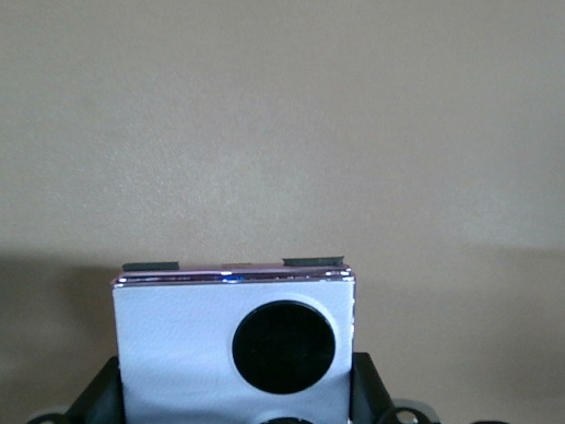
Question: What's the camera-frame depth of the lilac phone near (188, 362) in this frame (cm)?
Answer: 13.0

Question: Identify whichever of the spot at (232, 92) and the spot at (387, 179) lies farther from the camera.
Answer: spot at (387, 179)

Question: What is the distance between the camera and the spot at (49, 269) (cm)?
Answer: 16.9

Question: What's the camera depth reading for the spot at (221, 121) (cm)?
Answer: 19.9

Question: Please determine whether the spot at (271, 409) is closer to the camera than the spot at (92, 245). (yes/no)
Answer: yes

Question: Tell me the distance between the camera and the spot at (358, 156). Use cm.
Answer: 22.6

